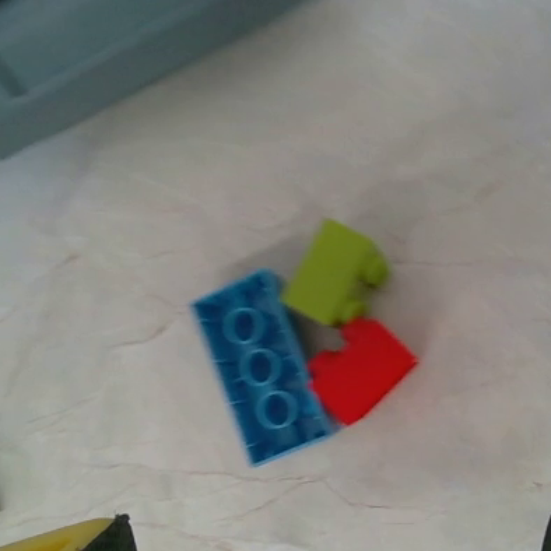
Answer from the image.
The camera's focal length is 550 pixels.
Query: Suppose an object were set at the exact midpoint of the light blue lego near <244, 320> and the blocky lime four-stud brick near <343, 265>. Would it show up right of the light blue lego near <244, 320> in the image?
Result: Yes
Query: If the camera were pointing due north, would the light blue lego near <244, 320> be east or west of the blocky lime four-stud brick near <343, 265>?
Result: West
